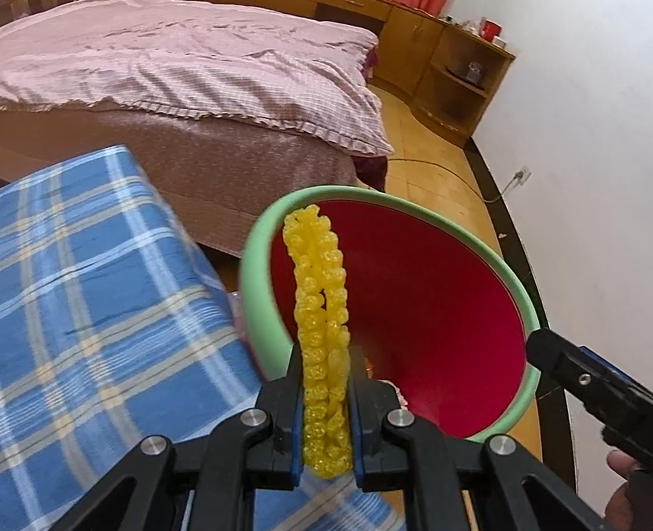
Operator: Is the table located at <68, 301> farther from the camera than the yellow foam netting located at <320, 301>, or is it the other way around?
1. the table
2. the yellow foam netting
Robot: 1.
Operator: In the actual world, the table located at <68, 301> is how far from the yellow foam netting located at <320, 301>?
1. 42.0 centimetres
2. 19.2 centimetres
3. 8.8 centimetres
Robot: 2.
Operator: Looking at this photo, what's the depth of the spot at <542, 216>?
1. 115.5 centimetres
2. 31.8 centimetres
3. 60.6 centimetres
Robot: 1.
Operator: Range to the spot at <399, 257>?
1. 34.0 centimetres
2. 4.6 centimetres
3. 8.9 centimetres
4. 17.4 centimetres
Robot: 1.
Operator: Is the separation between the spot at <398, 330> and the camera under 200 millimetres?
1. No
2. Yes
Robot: 1.
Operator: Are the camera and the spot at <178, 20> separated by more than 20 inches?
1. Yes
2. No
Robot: 1.
